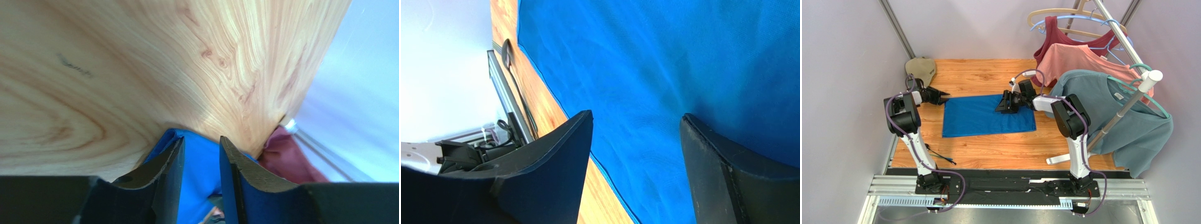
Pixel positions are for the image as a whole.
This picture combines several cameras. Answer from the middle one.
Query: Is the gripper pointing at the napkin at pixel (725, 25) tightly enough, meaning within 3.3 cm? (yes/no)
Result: no
